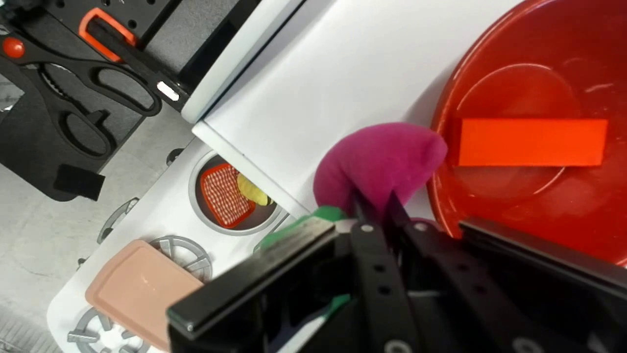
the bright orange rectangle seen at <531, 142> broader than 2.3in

No.

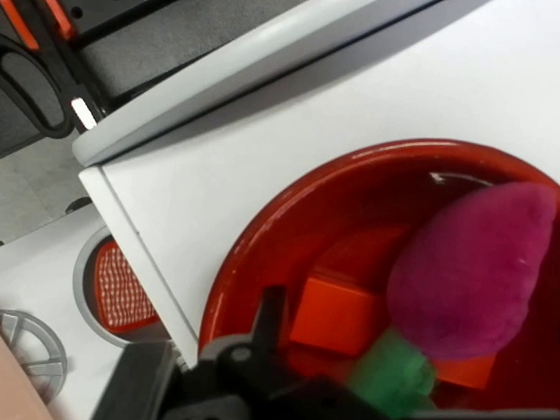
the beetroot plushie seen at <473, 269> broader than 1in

Yes.

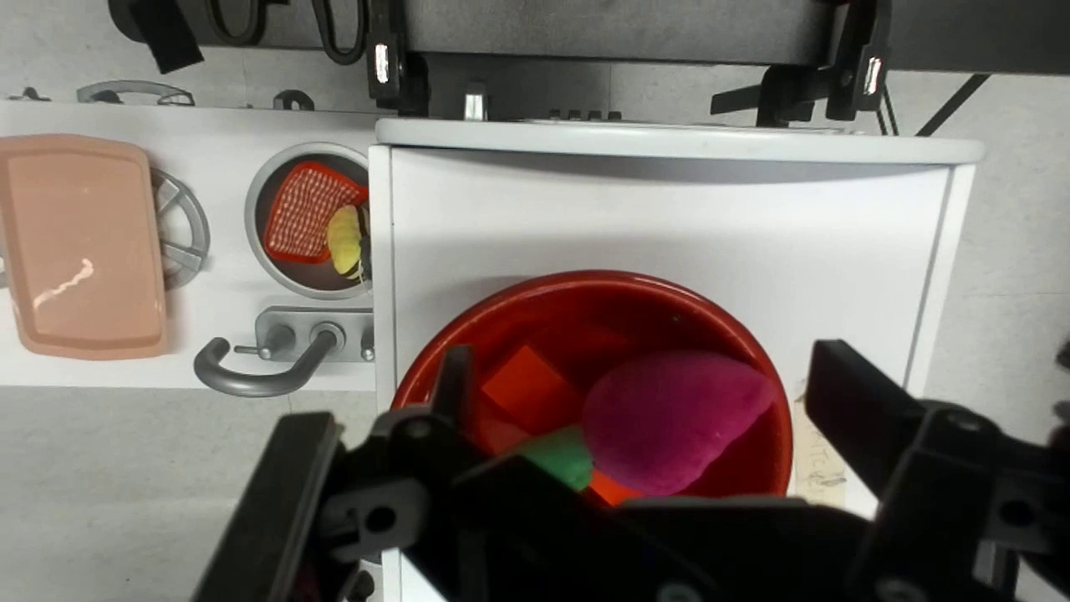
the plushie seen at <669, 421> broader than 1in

Yes.

